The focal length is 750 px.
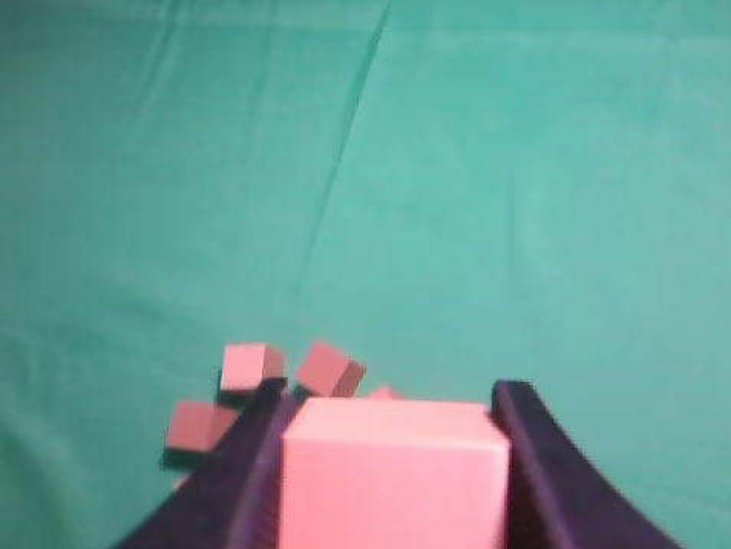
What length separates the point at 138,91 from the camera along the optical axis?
70.9 centimetres

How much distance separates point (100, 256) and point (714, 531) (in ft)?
1.641

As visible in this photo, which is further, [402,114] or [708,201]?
[402,114]

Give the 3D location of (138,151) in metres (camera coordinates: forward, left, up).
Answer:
(0.679, 0.203, 0.111)

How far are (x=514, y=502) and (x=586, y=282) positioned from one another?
0.416 m

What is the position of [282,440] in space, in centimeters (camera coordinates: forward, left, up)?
(9.9, 1.0, -2.1)

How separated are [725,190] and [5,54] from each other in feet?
2.373

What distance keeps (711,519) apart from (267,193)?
1.252ft

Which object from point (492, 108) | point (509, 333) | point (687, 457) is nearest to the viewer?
point (687, 457)

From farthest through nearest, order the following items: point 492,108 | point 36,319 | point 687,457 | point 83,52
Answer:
point 83,52
point 36,319
point 492,108
point 687,457

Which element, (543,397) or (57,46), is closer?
(543,397)

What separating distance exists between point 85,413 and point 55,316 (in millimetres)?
96

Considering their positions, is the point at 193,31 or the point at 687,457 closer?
the point at 687,457

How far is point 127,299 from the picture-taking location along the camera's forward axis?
62.1cm

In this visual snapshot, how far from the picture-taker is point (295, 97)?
63.3cm

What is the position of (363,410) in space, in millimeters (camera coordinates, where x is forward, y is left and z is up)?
(116, 0, -20)

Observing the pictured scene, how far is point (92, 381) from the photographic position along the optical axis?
60.5cm

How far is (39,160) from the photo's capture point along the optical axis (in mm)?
726

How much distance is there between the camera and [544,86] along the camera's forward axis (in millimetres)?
548

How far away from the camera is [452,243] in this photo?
0.527m

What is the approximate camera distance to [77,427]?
1.951ft

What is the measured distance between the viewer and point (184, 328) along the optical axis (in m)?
0.587

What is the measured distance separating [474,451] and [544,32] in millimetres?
528
